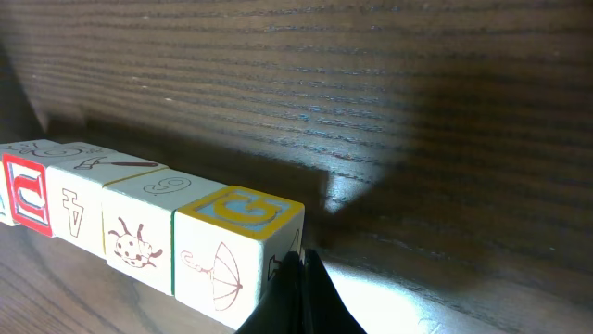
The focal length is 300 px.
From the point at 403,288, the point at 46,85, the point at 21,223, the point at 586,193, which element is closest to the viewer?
the point at 586,193

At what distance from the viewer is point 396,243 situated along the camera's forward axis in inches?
3.57

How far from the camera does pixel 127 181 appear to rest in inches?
3.98

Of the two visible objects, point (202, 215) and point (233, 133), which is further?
point (233, 133)

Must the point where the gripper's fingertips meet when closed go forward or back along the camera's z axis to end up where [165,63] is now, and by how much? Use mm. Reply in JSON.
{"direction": "forward", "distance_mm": 19}

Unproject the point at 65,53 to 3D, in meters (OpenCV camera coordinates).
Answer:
(-0.105, -0.052, 0.137)

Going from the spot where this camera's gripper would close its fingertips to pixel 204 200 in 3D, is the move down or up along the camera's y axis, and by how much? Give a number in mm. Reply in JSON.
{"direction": "up", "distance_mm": 24}

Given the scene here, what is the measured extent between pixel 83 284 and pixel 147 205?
5.04 inches

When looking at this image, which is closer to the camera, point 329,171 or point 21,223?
point 329,171

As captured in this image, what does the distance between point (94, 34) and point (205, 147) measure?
0.072 metres

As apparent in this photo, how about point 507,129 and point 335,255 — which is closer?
point 507,129

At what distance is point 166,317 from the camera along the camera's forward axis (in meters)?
0.145

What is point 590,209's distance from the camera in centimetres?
7.0

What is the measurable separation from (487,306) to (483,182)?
0.036 metres

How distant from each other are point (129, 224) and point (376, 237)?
0.077m

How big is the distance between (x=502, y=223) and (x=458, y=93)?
3.6 cm

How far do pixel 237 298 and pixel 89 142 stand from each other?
114mm

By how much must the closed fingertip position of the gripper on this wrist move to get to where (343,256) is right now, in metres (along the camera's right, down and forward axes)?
(0.017, -0.005, 0.004)

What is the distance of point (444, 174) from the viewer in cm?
8.1

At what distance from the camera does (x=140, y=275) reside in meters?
0.095

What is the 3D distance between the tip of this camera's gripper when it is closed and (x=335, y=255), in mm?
16

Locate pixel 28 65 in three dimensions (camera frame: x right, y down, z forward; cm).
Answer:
(-13.5, -5.1, 15.1)

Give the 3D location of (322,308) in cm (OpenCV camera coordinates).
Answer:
(0.6, 3.0, 6.2)

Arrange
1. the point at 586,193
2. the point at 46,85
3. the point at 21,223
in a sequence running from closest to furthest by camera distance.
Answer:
the point at 586,193, the point at 21,223, the point at 46,85

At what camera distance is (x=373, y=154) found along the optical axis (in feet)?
0.289

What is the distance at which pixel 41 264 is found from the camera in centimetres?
18.9

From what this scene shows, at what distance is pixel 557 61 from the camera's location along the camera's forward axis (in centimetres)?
6.7
